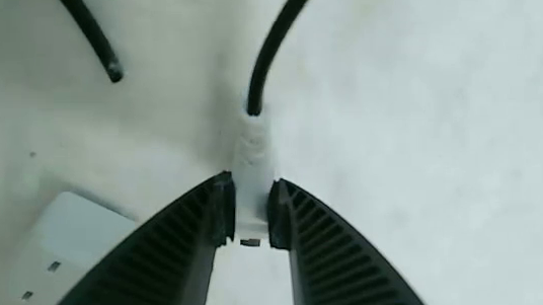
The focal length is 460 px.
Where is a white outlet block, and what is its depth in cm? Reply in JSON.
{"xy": [67, 246], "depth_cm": 14.0}
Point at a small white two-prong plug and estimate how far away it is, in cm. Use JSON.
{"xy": [252, 157], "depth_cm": 12.0}
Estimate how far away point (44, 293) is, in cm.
14.6
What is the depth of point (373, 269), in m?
0.10
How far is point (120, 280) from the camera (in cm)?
9.1
